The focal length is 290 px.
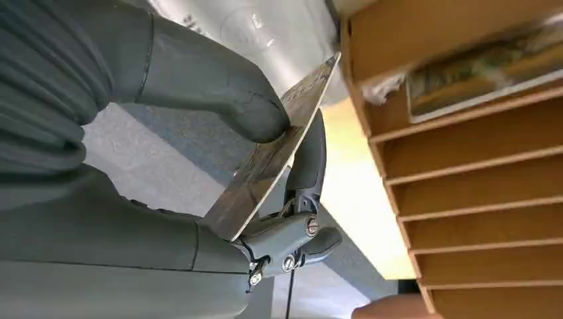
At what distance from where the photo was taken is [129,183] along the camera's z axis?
1.980 metres

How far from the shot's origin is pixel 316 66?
0.574 feet

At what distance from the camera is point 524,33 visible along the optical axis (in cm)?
10.3

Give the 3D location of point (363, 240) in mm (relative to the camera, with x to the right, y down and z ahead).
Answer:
(119, 117, 422)

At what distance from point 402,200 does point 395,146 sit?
1.23 inches

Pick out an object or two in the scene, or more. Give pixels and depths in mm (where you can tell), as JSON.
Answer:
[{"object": "card", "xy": [272, 160]}, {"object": "wooden slotted rack", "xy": [465, 167], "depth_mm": 132}]

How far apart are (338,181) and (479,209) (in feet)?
0.569

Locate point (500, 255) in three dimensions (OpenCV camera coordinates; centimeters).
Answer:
(12.3, 5.3, 16.0)

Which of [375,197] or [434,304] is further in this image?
[375,197]

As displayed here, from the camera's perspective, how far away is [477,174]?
0.149 meters

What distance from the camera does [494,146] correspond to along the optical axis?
5.06 inches

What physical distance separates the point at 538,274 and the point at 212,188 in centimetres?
186.5

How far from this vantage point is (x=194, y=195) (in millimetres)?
2016

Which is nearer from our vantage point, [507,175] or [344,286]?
[507,175]

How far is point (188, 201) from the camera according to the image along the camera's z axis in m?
2.087

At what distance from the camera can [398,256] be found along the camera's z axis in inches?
18.05

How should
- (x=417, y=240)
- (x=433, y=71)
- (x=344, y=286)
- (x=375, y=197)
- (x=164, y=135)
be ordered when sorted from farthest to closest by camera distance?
1. (x=344, y=286)
2. (x=164, y=135)
3. (x=375, y=197)
4. (x=417, y=240)
5. (x=433, y=71)

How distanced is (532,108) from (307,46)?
0.114m
